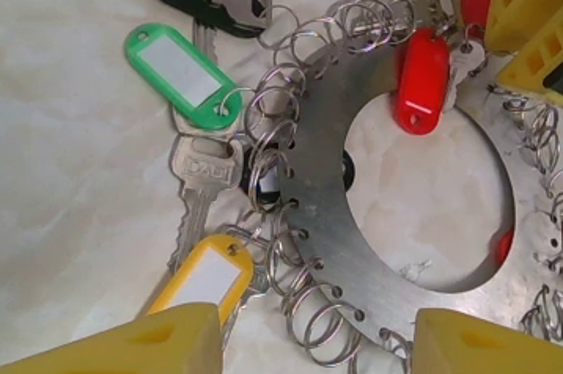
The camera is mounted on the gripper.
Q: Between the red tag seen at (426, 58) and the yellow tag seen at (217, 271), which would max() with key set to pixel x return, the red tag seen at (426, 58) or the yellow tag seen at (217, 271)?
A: the red tag
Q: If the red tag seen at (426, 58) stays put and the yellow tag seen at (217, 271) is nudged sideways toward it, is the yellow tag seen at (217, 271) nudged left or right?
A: right
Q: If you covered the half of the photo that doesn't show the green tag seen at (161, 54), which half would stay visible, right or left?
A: left
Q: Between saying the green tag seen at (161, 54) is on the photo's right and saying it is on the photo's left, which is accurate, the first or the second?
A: the second
